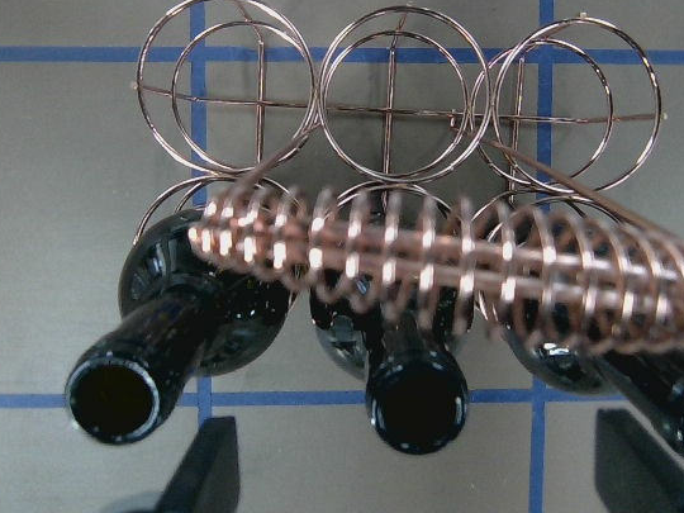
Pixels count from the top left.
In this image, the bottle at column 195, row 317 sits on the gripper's left.
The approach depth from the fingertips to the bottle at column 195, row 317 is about 2 cm.
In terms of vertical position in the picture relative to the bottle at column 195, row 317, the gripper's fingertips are further down.
